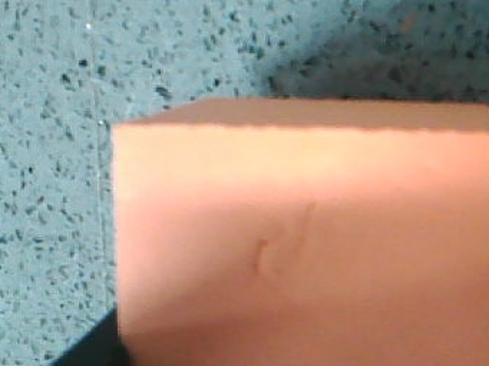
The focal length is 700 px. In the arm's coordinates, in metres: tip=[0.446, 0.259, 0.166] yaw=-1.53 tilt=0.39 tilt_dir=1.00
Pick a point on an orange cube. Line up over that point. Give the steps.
Orange cube: at (333, 303)
Going straight down, the gripper lands at: (349, 338)
Offset right in the picture ~ 0.005 m, after correcting for the viewing angle (in raw pixels, the point is left of the landing spot)
Offset up in the picture ~ 0.014 m
Picture right, in the arm's axes = (cos(yaw), sin(yaw)) = (cos(-1.53), sin(-1.53)) = (0.041, -0.999)
Picture up, in the arm's axes = (-sin(yaw), cos(yaw)) = (0.999, 0.041)
Move = offset right * picture right + offset up * picture up = 0.005 * (0.041, -0.999) + 0.014 * (0.999, 0.041) = (0.014, -0.004) m
New position = tip + move = (0.446, 0.259) + (0.014, -0.004) = (0.460, 0.255) m
Distance to move = sqrt(0.014**2 + (-0.004)**2) = 0.015 m
Lined up to begin with (within 0.02 m)? 0.015 < 0.02, so yes
